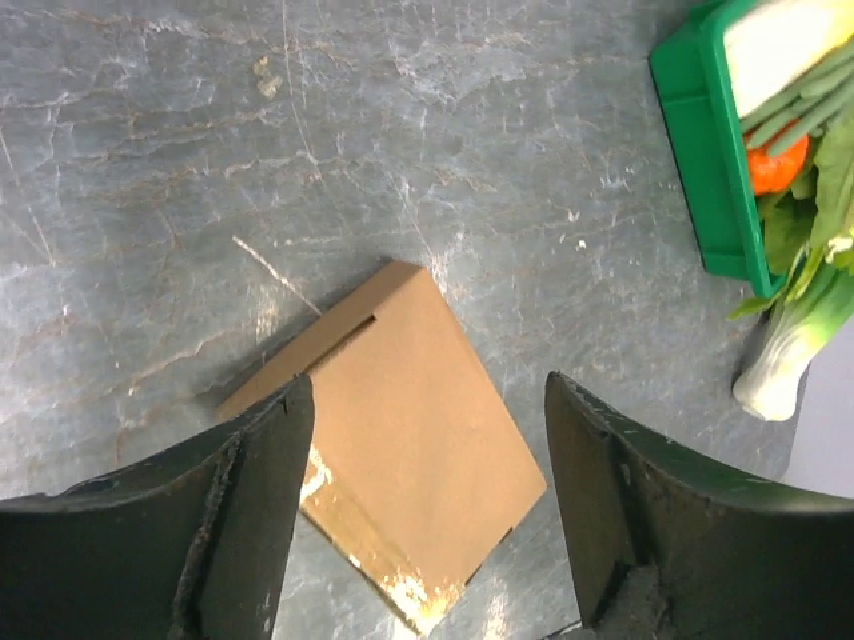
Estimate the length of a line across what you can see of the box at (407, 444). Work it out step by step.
Physical size: about 13.0 cm
Edge pixels: (316, 525), (487, 375)
Size in pixels = sqrt((487 - 316)^2 + (525 - 375)^2) = 227 px
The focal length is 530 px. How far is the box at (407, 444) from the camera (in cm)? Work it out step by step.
Depth = focal length * physical size / size in pixels = 530 * 13.0 / 227 = 30.4 cm
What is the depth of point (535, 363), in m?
0.394
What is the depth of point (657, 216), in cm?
44.6
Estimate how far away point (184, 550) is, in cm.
7.2
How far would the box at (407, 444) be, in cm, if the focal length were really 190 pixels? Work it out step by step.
Depth = focal length * physical size / size in pixels = 190 * 13.0 / 227 = 10.9 cm
